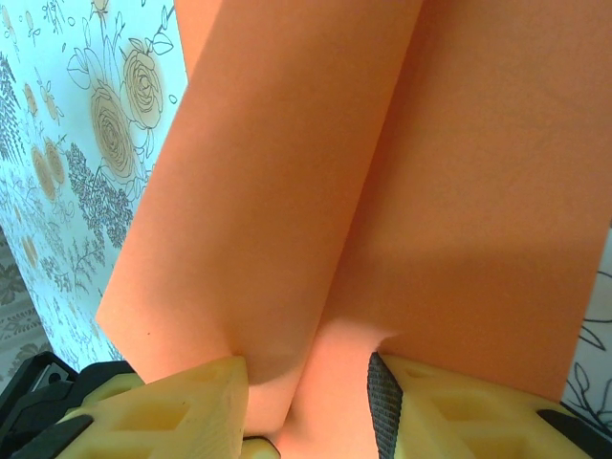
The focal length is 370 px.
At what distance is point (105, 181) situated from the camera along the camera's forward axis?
0.182 m

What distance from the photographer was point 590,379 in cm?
6.0

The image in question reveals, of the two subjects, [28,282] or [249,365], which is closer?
[249,365]

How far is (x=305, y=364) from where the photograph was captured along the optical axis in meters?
0.113

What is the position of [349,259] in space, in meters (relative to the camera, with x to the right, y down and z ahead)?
(0.010, 0.007, 0.088)

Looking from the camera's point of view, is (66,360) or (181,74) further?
(66,360)

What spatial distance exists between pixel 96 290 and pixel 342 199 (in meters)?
0.250

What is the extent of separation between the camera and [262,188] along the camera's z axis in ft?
0.237

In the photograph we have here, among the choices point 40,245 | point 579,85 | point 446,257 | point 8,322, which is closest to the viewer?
point 579,85

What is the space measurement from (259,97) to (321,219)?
27 mm

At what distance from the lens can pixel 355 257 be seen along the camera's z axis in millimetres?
87

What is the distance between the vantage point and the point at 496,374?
0.233 feet

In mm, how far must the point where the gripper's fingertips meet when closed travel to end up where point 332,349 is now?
11

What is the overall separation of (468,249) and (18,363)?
0.757 meters

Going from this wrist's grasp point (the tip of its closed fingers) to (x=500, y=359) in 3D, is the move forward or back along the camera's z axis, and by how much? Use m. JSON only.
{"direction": "back", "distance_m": 0.024}

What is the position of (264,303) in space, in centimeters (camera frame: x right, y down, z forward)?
(-1.0, 1.7, 8.6)

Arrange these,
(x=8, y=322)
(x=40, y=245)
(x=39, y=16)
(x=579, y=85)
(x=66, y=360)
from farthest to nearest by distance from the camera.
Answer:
(x=8, y=322) → (x=66, y=360) → (x=40, y=245) → (x=39, y=16) → (x=579, y=85)

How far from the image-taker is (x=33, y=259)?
0.412 meters

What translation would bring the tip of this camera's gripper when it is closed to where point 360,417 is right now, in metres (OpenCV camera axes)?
(0.013, 0.017, 0.010)

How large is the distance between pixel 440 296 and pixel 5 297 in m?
0.732

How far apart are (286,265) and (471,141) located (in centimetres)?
4.4

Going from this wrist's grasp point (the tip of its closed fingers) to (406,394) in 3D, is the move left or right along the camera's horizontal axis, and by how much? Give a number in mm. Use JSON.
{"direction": "right", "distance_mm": 17}

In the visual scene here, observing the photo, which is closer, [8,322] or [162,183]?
[162,183]

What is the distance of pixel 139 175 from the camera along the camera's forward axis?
15.3 cm

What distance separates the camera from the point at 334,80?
0.063 meters

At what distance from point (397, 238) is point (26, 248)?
0.490 metres

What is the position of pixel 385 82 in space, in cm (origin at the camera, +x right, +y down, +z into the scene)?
(1.3, -2.5, 6.4)
